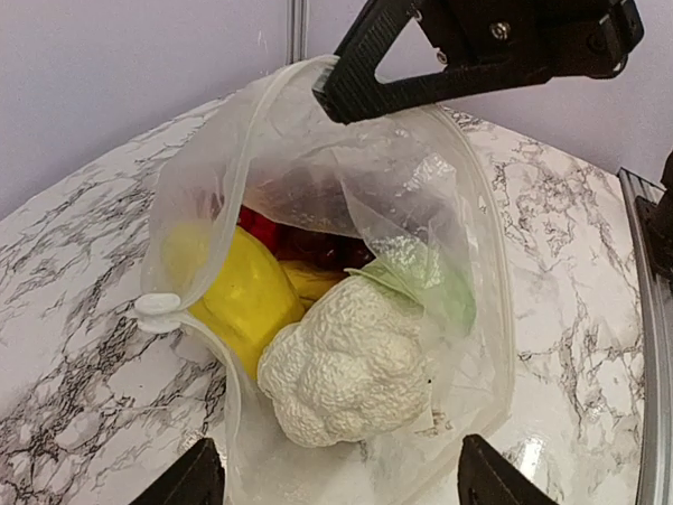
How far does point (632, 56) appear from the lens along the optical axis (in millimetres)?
450

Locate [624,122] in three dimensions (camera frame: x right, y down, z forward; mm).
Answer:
(521, -239, 521)

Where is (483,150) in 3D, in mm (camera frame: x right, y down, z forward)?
(224, -156, 534)

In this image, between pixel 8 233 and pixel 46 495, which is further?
pixel 8 233

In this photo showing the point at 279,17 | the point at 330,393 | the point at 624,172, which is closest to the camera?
the point at 330,393

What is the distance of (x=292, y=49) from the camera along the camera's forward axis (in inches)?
30.25

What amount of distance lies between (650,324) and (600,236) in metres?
0.139

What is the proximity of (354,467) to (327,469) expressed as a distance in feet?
0.054

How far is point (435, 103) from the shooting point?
0.116 m

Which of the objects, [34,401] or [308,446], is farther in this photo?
[34,401]

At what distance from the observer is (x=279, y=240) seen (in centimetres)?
25.4

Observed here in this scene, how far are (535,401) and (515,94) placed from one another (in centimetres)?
57.4

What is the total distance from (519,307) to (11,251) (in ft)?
1.726

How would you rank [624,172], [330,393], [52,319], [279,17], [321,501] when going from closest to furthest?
[330,393] < [321,501] < [52,319] < [624,172] < [279,17]

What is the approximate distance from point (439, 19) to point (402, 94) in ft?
0.133

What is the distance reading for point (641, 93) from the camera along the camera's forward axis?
1.556ft

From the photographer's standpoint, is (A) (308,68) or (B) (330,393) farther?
(B) (330,393)

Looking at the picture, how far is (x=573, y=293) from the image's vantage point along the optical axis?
0.321 m

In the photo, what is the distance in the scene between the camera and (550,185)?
47.9 centimetres

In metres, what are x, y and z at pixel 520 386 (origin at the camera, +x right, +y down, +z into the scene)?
(0.138, 0.100, 0.248)

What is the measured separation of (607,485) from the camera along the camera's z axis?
184mm

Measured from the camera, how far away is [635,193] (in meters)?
0.506

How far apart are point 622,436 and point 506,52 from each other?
28.6 centimetres
